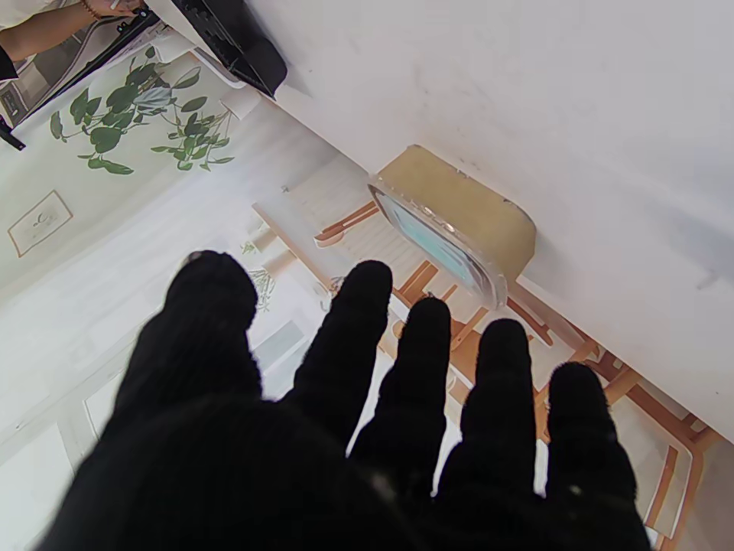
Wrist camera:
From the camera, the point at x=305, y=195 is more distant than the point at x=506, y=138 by forty-six centimetres.
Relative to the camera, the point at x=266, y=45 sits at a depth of forty-five centimetres.
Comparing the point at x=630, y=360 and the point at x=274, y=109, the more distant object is the point at x=274, y=109.
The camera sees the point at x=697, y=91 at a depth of fifteen centimetres.
